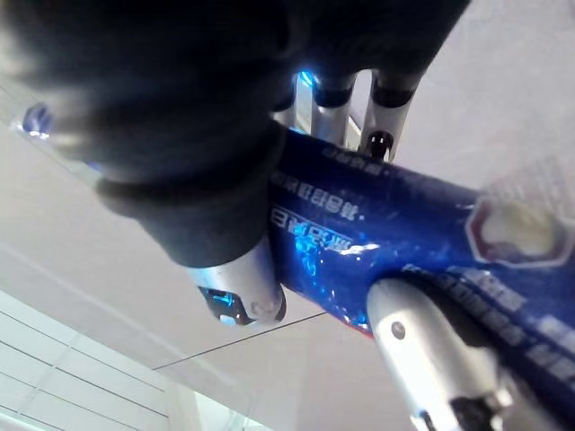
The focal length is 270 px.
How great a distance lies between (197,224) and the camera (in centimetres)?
6.6

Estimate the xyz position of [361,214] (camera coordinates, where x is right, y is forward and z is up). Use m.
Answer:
(0.022, 0.074, 0.003)

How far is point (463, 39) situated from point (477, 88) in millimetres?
64

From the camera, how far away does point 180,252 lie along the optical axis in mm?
73

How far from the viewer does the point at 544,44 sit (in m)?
0.281

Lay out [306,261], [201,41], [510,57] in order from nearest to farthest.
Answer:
1. [201,41]
2. [306,261]
3. [510,57]

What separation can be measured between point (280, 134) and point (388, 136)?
2.76 inches

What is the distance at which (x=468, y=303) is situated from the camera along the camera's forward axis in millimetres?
63

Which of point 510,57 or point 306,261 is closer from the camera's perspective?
point 306,261

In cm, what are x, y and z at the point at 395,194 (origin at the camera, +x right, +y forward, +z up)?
(3.2, 7.4, 0.8)

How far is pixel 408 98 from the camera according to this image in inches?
4.11

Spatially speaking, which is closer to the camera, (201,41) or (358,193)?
(201,41)

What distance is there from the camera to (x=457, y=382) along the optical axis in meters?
0.057

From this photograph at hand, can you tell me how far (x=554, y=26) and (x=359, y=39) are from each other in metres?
0.366

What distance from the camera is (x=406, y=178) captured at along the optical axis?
78mm

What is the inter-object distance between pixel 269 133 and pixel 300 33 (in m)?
0.020

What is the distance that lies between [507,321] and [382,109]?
8.3 centimetres

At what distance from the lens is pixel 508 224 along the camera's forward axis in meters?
0.067

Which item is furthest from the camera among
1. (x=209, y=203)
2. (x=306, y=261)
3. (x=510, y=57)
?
(x=510, y=57)

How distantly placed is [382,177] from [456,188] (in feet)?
0.066

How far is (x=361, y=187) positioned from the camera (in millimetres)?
77

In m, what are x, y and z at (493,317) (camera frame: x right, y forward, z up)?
(0.048, 0.061, -0.021)
